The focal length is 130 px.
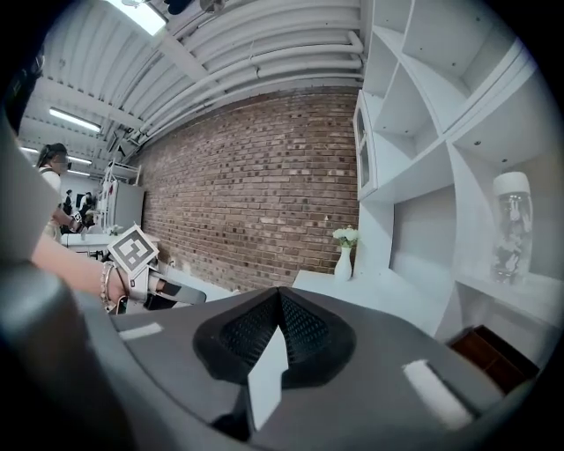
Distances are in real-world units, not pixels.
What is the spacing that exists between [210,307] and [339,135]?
128.7 cm

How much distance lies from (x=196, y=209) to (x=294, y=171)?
3.570 feet

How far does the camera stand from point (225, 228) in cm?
118.9

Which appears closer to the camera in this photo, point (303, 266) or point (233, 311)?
point (233, 311)

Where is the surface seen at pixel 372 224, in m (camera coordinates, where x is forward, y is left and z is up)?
(0.754, -0.575, -0.007)

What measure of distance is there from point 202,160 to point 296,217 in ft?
4.096

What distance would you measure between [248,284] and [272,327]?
1.155m

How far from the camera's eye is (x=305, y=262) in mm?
998

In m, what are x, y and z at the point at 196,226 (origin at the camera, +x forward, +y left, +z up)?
(1.288, 0.911, -0.040)

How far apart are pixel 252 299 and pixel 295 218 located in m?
0.950

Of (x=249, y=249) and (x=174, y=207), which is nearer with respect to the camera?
(x=249, y=249)

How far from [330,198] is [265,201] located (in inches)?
20.24

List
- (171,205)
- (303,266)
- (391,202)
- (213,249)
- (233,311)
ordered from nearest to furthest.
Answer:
1. (233,311)
2. (391,202)
3. (303,266)
4. (213,249)
5. (171,205)

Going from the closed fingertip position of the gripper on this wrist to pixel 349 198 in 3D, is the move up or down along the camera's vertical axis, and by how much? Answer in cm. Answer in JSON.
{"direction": "up", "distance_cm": 23.6}

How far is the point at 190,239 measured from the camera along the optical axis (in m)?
1.310

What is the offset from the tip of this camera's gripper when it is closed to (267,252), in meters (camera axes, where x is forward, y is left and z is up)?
(0.972, 0.113, -0.189)

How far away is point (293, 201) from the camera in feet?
3.391

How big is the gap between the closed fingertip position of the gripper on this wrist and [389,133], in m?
0.830

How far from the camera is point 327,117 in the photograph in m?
0.969

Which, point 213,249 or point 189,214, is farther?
point 189,214

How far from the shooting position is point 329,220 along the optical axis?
96.1cm

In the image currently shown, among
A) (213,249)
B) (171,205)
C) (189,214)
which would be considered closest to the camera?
(213,249)

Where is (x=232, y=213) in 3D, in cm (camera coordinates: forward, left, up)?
(117.3, 45.5, 8.7)

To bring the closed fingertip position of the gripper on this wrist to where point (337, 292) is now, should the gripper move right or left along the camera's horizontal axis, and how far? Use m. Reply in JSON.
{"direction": "right", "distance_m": 0.280}

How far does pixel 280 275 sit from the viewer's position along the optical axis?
1.045 metres

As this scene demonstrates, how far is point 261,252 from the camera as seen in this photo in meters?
1.093

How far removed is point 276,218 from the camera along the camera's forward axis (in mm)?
1066
